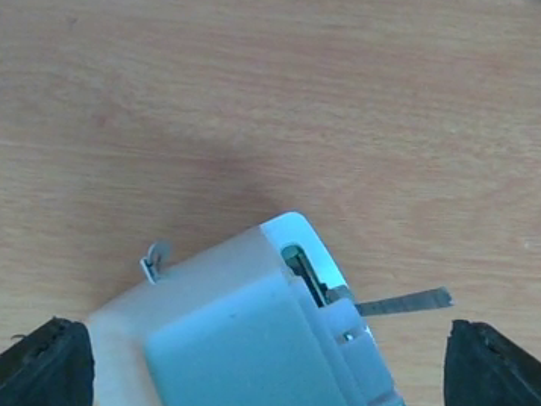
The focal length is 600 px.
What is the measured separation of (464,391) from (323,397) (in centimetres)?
2.1

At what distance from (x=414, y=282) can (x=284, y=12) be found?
0.157 meters

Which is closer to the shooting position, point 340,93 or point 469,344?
point 469,344

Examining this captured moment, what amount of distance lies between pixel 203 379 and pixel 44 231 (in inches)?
8.52

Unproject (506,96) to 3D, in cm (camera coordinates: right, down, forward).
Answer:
(12.9, -5.9, 32.1)

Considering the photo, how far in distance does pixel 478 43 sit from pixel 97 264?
234 mm

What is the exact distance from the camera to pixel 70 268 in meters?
0.280

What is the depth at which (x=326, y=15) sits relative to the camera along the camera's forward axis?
31.9cm

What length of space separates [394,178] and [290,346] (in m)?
0.225

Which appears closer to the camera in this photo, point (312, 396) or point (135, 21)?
point (312, 396)

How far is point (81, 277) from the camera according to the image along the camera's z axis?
0.280 m

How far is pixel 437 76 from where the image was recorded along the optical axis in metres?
0.319

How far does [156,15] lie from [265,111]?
7.9 centimetres

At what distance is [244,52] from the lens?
1.016ft

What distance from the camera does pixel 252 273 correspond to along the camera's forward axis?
10.5cm

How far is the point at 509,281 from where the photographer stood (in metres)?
0.301

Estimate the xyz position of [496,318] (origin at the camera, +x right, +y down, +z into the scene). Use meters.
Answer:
(0.111, 0.056, 0.297)

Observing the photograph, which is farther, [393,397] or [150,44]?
[150,44]

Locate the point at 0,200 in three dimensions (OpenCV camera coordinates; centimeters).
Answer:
(-12.9, -0.1, 28.3)

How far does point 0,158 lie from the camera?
28.6 cm

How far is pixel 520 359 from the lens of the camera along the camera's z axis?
0.261 ft
